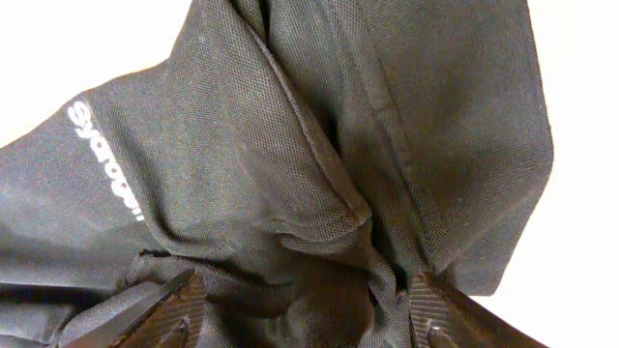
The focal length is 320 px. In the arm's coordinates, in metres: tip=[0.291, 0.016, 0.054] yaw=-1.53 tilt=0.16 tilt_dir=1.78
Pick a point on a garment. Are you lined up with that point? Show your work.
Garment: pixel (314, 162)
Where the gripper would land: (317, 237)
Offset right in the picture ≈ -0.003 m
Offset up in the picture ≈ 0.027 m
Picture right, in the arm's axes = (cos(yaw), sin(yaw)) = (cos(-1.53), sin(-1.53)) = (0.041, -0.999)
Picture up, in the arm's axes = (-sin(yaw), cos(yaw)) = (0.999, 0.041)
Move = offset right × picture right + offset up × picture up = -0.003 × (0.041, -0.999) + 0.027 × (0.999, 0.041) = (0.027, 0.004) m
Target = tip + move = (0.291, 0.016) + (0.027, 0.004) = (0.318, 0.020) m
Length of the move = √(0.027² + 0.004²) = 0.027 m
Lined up (within 0.02 m)? 0.027 ≥ 0.02, so no
